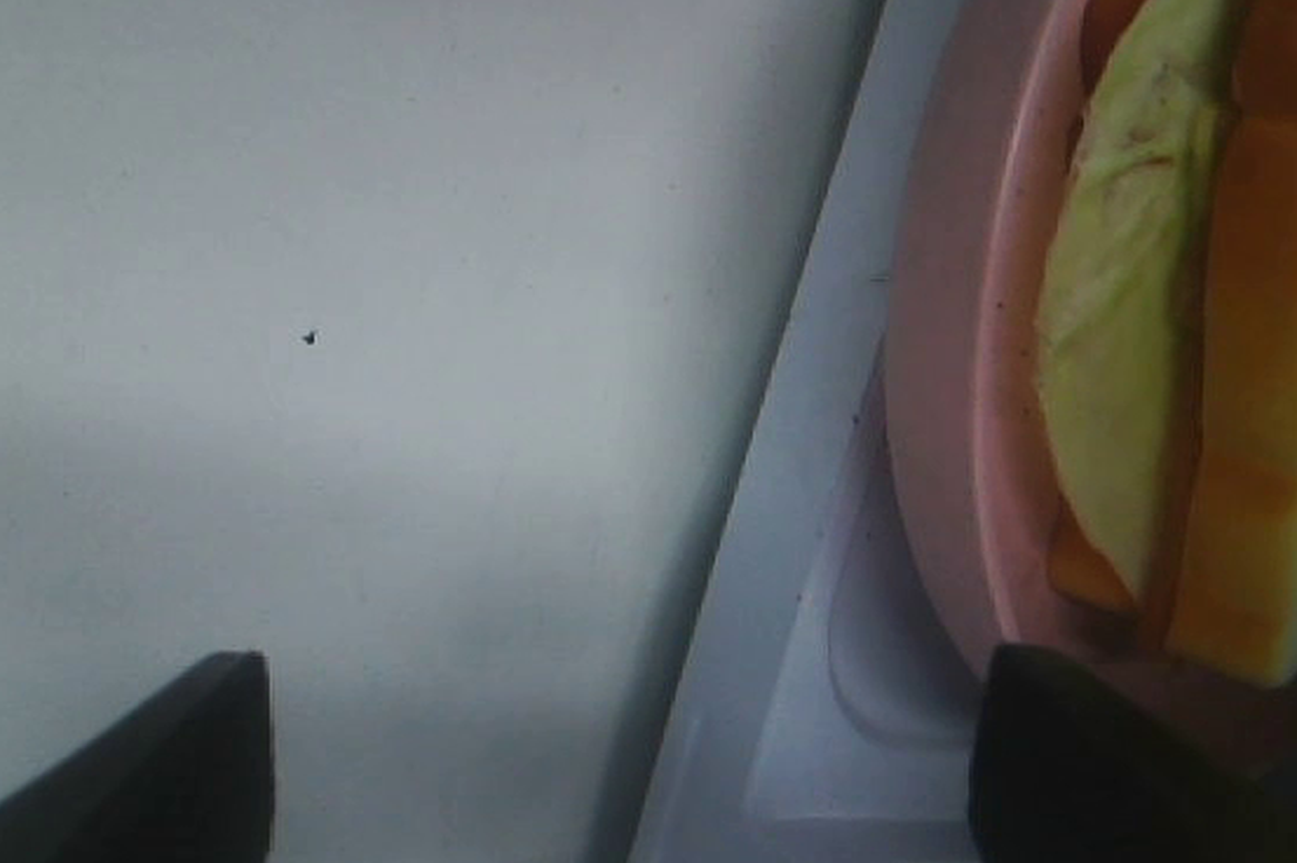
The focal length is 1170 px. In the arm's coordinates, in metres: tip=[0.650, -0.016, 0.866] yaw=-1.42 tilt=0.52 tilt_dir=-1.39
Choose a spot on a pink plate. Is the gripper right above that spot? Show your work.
Pink plate: at (979, 493)
Where the gripper would land: (302, 413)
Offset right in the picture ≈ 0.090 m
Offset up in the picture ≈ -0.006 m
Picture right, in the arm's axes = (cos(yaw), sin(yaw)) = (cos(-1.42), sin(-1.42)) = (0.150, -0.989)
Picture up, in the arm's axes = (-sin(yaw), cos(yaw)) = (0.989, 0.150)
Move = offset right × picture right + offset up × picture up = 0.090 × (0.150, -0.989) + (-0.006) × (0.989, 0.150) = (0.008, -0.090) m
Goal = tip + move = (0.650, -0.016) + (0.008, -0.090) = (0.658, -0.106) m
Length of the move = √(0.008² + (-0.090)²) = 0.090 m
Lined up (within 0.02 m)? 0.090 ≥ 0.02, so no
